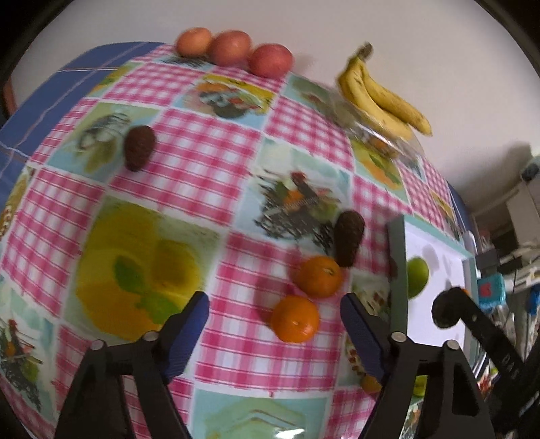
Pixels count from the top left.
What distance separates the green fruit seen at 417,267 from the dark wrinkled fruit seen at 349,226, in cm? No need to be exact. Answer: 10 centimeters
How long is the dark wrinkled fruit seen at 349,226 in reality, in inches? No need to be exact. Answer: 2 inches
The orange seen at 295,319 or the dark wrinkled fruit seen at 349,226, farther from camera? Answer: the dark wrinkled fruit
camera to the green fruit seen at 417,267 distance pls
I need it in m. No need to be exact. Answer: 0.19 meters
